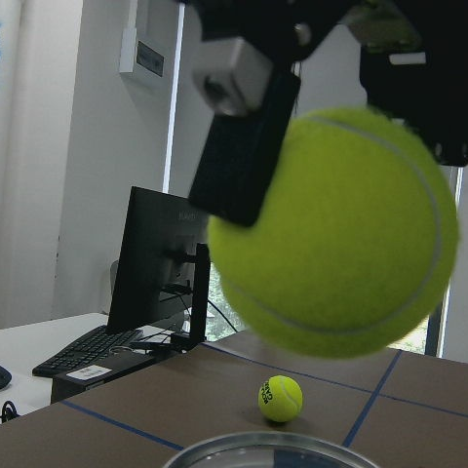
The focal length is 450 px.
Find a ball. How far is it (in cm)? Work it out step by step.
Location: (341, 265)
Endpoints: (262, 336), (422, 143)
Size in the image = √((422 - 262)² + (336 - 143)²) = 251 px
Real size ≈ 6.6 cm
Depth = focal length · real size / size in the image = 450 · 6.6 / 251 = 11.8 cm
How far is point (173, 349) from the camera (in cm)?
117.7
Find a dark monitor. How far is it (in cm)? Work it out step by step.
Location: (162, 278)
Endpoints: (155, 325), (169, 195)
Size in the image = √((169 - 155)² + (325 - 195)²) = 131 px
Real size ≈ 32.0 cm
Depth = focal length · real size / size in the image = 450 · 32.0 / 131 = 109.9 cm
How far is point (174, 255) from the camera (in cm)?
114.8
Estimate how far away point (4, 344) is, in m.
1.196
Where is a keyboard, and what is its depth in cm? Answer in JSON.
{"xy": [91, 348], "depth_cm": 120.5}
